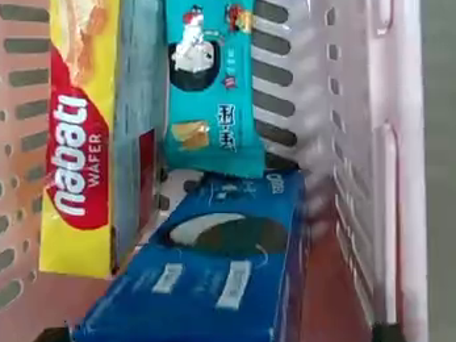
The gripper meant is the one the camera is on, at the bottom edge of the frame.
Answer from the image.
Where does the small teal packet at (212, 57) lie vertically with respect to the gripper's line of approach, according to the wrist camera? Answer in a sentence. In the wrist camera image, the vertical offset of the small teal packet at (212, 57) from the gripper's pointing line is 0.090 m up.
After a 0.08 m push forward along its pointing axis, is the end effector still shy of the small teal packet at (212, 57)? yep
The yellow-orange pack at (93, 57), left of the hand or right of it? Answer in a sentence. The lateral correction needed for the yellow-orange pack at (93, 57) is to the left.
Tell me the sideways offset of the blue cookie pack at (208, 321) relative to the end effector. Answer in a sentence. The side offset from the fingertips to the blue cookie pack at (208, 321) works out to 0.005 m to the left.
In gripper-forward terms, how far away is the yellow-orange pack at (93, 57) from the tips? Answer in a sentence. The remaining forward travel before the fingers are even with the yellow-orange pack at (93, 57) is 0.067 m.
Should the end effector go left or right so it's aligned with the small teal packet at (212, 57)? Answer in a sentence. Relative to my fingers, the small teal packet at (212, 57) is on my left.
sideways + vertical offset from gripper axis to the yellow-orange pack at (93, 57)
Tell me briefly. Shift 0.059 m to the left and 0.087 m up.
